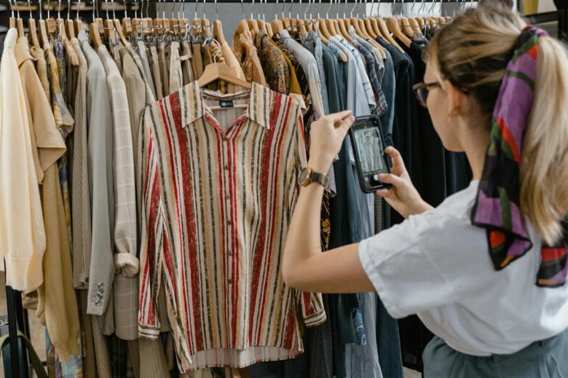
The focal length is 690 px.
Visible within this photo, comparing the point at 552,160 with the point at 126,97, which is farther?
the point at 126,97

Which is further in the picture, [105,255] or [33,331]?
[33,331]

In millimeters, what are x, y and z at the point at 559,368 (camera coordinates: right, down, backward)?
(474, 308, -1208)

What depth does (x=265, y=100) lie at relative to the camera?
2050mm

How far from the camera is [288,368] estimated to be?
2.28m

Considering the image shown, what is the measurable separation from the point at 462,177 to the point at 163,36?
112 cm

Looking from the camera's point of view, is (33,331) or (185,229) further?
(33,331)

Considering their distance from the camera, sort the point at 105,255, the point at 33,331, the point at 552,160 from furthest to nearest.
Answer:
the point at 33,331 > the point at 105,255 > the point at 552,160

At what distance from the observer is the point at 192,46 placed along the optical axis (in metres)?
2.19

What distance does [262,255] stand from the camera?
2123 millimetres

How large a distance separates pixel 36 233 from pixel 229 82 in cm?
71

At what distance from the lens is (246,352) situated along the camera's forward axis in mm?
2118

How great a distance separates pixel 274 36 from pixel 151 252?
0.85 meters

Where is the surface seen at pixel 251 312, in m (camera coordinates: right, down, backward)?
(-0.10, 0.38, -2.13)

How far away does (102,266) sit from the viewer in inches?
76.5

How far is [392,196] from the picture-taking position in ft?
5.18

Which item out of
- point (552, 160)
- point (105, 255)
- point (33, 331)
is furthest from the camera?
point (33, 331)

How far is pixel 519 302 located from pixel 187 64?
4.40 ft

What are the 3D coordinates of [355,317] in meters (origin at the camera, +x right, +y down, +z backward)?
(0.23, 0.41, -2.22)

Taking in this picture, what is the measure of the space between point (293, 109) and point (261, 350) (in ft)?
2.48

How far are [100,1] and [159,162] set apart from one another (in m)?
0.54

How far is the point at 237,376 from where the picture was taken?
7.21 ft

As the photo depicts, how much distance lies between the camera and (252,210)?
2.07m
